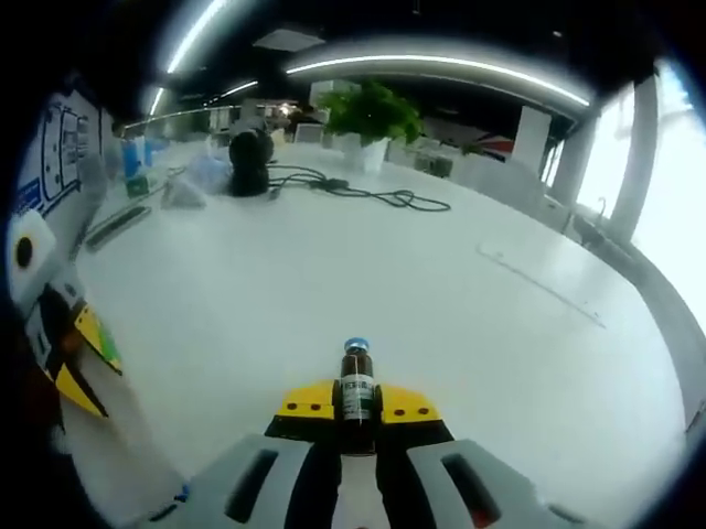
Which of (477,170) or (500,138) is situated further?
(500,138)

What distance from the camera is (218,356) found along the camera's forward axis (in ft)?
0.46

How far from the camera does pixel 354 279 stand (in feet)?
0.81

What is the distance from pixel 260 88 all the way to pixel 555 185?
20.751 ft

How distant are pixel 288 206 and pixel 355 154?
0.43 meters

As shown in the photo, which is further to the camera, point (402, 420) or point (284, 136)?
point (284, 136)

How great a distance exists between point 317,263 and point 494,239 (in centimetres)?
36.4

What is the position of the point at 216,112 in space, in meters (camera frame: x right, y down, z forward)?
(-3.361, -3.565, 3.543)

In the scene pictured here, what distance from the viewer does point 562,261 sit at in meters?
0.42

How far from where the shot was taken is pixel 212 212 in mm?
338

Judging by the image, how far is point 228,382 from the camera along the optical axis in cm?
12.7

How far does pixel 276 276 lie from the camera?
0.23m

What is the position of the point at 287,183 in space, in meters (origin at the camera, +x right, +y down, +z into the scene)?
(-0.188, -0.210, 0.512)

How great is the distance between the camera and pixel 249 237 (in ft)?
0.93

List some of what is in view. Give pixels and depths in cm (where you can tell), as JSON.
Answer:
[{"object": "small dark medicine bottle", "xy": [355, 380], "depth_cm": 9.8}, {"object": "white table", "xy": [276, 298], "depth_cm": 20.4}, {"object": "black cable", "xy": [364, 194]}, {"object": "potted plant", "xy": [368, 109], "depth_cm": 57.6}]

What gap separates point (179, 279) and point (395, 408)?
24.8 centimetres

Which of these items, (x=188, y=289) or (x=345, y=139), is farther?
(x=345, y=139)

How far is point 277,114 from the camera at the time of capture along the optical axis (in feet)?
13.05
